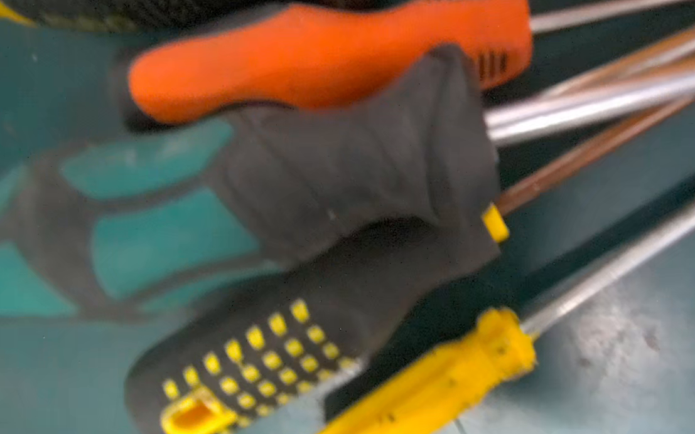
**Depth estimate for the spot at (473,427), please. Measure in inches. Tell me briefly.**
From the viewpoint of this photo, the spot at (473,427) is 4.6 inches away.

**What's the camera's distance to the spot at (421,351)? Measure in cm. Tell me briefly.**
The distance between the lens and the spot at (421,351) is 11.8 centimetres.

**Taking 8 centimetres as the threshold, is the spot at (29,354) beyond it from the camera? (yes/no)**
Yes

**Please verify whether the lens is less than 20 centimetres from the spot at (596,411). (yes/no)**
Yes

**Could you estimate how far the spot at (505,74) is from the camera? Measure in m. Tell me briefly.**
The estimated depth of the spot at (505,74) from the camera is 0.086 metres.

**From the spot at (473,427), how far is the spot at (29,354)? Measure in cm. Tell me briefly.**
Taking depth into account, the spot at (473,427) and the spot at (29,354) are 14.2 centimetres apart.

